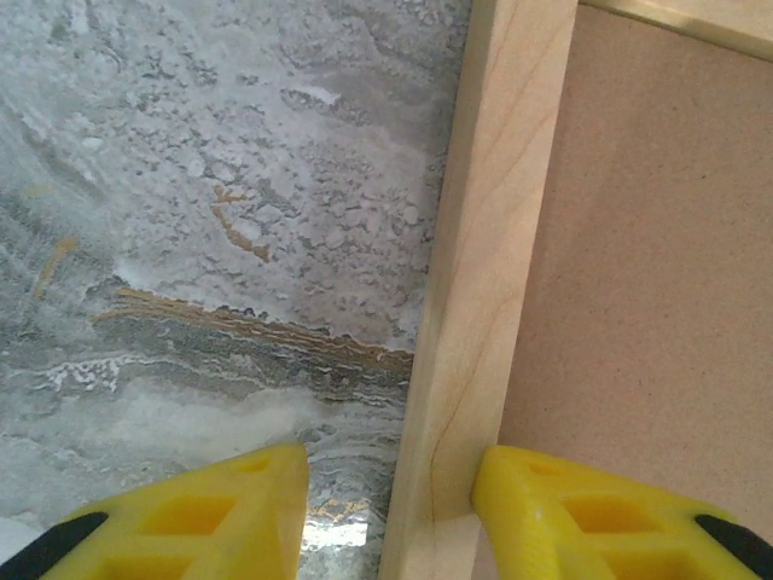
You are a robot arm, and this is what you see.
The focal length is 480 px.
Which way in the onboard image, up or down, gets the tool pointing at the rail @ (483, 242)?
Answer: Up in the wrist-cam view.
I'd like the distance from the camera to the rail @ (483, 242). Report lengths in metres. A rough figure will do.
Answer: Its depth is about 0.09 m.
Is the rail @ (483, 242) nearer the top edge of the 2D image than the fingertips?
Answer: Yes.
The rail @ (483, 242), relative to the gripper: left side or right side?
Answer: Hmm, right.
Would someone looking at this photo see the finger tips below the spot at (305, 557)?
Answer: No.
